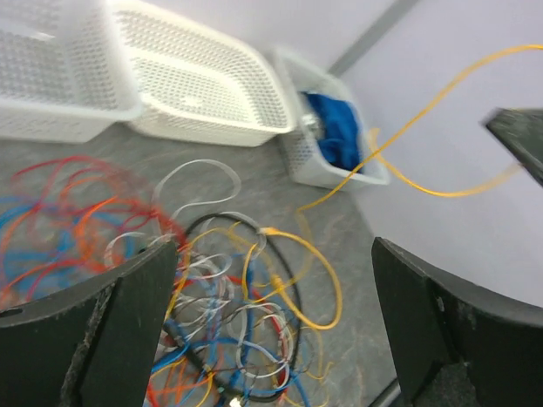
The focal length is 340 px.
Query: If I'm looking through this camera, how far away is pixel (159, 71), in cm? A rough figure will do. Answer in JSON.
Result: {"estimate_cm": 64}
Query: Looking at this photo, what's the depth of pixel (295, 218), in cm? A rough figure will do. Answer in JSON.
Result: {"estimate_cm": 68}
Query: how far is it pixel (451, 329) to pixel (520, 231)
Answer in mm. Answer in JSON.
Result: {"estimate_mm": 745}
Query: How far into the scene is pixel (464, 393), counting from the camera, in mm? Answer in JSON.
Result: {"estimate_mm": 76}
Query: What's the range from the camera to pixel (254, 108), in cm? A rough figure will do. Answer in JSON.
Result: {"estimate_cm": 76}
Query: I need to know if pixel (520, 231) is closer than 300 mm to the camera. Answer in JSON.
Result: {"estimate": false}
